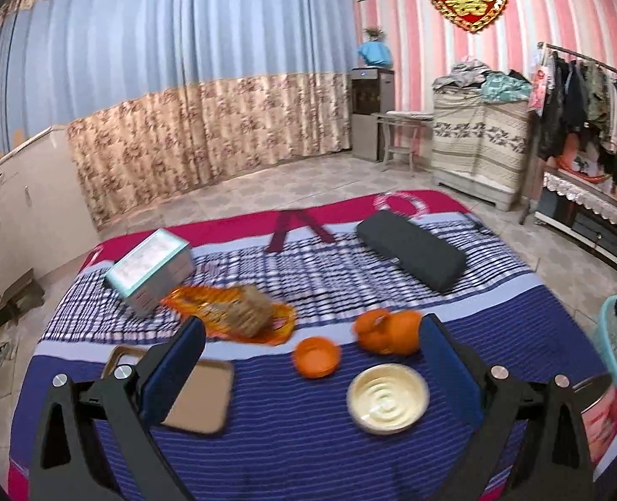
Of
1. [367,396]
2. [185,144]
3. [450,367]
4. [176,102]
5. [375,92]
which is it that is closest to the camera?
[450,367]

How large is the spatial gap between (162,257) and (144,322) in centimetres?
8.5

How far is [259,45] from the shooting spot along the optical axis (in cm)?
183.5

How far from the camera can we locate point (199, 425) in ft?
0.555

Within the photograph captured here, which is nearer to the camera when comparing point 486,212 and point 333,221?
point 333,221

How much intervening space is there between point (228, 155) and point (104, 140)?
3.859 ft

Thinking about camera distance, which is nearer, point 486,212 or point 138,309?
point 138,309

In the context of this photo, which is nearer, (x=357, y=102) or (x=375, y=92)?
(x=375, y=92)

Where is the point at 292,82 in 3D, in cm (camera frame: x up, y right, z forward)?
(166.2, -16.2, 220.8)

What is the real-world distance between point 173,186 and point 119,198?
506 mm

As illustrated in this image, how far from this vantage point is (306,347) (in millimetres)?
229

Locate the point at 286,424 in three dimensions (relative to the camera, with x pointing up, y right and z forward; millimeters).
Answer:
(-140, -18, 175)

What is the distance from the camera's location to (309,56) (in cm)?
212.7

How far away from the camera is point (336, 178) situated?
7.191ft

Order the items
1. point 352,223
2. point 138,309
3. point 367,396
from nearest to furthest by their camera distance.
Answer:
point 367,396 < point 138,309 < point 352,223

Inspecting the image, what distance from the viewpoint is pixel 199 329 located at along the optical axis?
0.099 meters

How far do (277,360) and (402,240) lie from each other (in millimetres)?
222

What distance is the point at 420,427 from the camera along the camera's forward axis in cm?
15.9

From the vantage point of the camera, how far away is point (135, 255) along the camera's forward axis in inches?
11.43

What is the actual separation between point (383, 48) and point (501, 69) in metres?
1.246

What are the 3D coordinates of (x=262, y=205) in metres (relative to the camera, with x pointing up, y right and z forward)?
(0.315, -0.324, 1.804)

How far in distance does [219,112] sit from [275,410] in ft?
7.782

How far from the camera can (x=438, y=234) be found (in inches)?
14.19
